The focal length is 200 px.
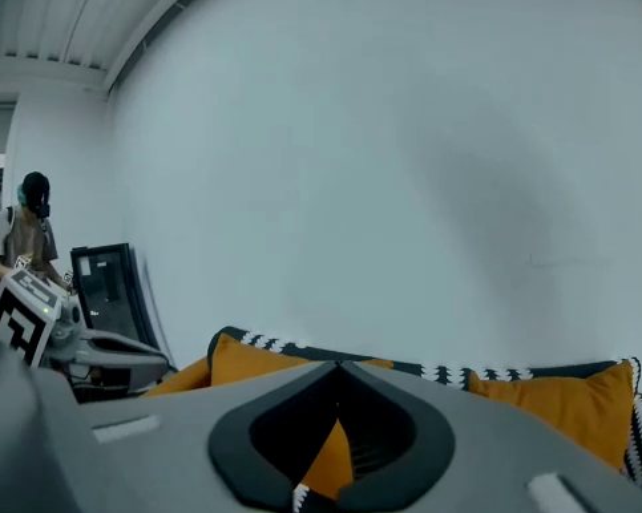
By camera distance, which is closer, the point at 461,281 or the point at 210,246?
the point at 461,281

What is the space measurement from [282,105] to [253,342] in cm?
78.9

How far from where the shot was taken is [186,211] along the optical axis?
0.816 metres

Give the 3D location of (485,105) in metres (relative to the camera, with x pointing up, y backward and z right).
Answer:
(0.380, -0.334, 0.386)

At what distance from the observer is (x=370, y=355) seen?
1.738ft

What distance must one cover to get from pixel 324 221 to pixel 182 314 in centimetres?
93.4

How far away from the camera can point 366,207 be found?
50.0 centimetres

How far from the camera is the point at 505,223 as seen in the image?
354 millimetres

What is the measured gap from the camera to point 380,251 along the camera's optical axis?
1.626 feet

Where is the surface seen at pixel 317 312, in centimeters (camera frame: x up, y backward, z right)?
(-17.1, -59.4, -1.4)

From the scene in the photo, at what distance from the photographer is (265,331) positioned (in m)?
0.697

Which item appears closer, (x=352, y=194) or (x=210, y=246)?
(x=352, y=194)

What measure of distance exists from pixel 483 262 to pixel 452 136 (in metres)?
0.313

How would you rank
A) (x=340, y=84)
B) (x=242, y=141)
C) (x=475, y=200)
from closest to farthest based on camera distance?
(x=475, y=200) → (x=340, y=84) → (x=242, y=141)

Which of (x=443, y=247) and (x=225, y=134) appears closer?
(x=443, y=247)

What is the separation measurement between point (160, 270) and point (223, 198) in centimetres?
69.0

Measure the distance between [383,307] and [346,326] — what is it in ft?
0.414

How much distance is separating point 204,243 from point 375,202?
2.269 feet

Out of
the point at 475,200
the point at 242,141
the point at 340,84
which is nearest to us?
the point at 475,200

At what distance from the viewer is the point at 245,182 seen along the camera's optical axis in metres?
0.656

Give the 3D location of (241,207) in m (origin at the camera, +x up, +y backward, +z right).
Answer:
(0.168, -0.674, -0.275)

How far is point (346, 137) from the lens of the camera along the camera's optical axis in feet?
1.639

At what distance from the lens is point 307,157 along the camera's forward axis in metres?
0.552
